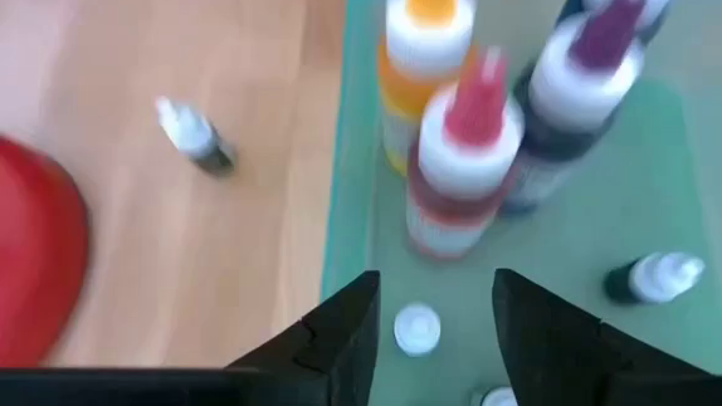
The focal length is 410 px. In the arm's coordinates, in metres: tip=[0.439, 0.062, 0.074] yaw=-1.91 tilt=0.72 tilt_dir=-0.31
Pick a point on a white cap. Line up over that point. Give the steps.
White cap: pixel (418, 328)
Where the gripper would land: (434, 310)
Offset right in the picture ≈ -0.006 m
Offset up in the picture ≈ -0.007 m
Picture right, in the arm's axes = (cos(yaw), sin(yaw)) = (cos(-1.91), sin(-1.91)) = (-0.333, -0.943)
Picture up, in the arm's axes = (-sin(yaw), cos(yaw)) = (0.943, -0.333)
Move = offset right × picture right + offset up × picture up = -0.006 × (-0.333, -0.943) + (-0.007) × (0.943, -0.333) = (-0.005, 0.008) m
New position = tip + move = (0.439, 0.062) + (-0.005, 0.008) = (0.434, 0.070) m
Distance to move = √((-0.005)² + 0.008²) = 0.009 m
Lined up to begin with (within 0.02 m)? 0.009 < 0.02, so yes
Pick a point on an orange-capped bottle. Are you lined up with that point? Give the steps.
Orange-capped bottle: pixel (427, 45)
Where the gripper would land: (434, 310)
Offset right in the picture ≈ -0.002 m
Offset up in the picture ≈ 0.067 m
Picture right, in the arm's axes = (cos(yaw), sin(yaw)) = (cos(-1.91), sin(-1.91)) = (-0.333, -0.943)
Picture up, in the arm's axes = (-sin(yaw), cos(yaw)) = (0.943, -0.333)
Move = offset right × picture right + offset up × picture up = -0.002 × (-0.333, -0.943) + 0.067 × (0.943, -0.333) = (0.064, -0.020) m
New position = tip + move = (0.439, 0.062) + (0.064, -0.020) = (0.503, 0.042) m
Distance to move = √(0.064² + (-0.020)²) = 0.067 m
Lined up (within 0.02 m)? 0.067 ≥ 0.02, so no
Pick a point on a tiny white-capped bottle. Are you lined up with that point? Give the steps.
Tiny white-capped bottle: pixel (191, 133)
Where the gripper would land: (434, 310)
Offset right in the picture ≈ -0.105 m
Offset up in the picture ≈ 0.076 m
Picture right, in the arm's axes = (cos(yaw), sin(yaw)) = (cos(-1.91), sin(-1.91)) = (-0.333, -0.943)
Picture up, in the arm's axes = (-sin(yaw), cos(yaw)) = (0.943, -0.333)
Move = offset right × picture right + offset up × picture up = -0.105 × (-0.333, -0.943) + 0.076 × (0.943, -0.333) = (0.107, 0.074) m
New position = tip + move = (0.439, 0.062) + (0.107, 0.074) = (0.546, 0.136) m
Distance to move = √(0.107² + 0.074²) = 0.130 m
Lined up (within 0.02 m)? 0.130 ≥ 0.02, so no
